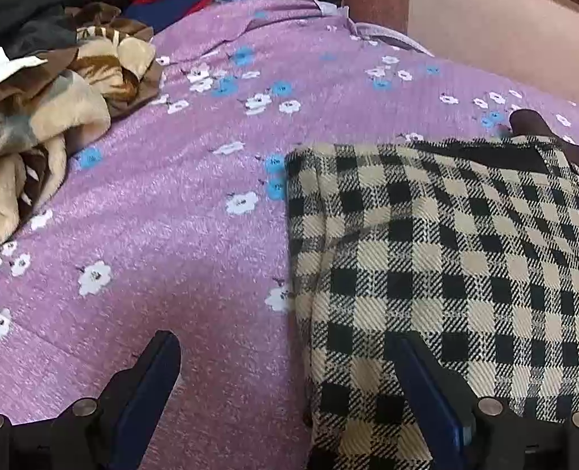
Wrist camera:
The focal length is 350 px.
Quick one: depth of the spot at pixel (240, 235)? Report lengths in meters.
roughly 0.218 m
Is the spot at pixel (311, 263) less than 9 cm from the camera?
no
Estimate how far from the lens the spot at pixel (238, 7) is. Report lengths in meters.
roughly 0.398 m
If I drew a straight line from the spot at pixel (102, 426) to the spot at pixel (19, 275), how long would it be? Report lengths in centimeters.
roughly 20.3 cm
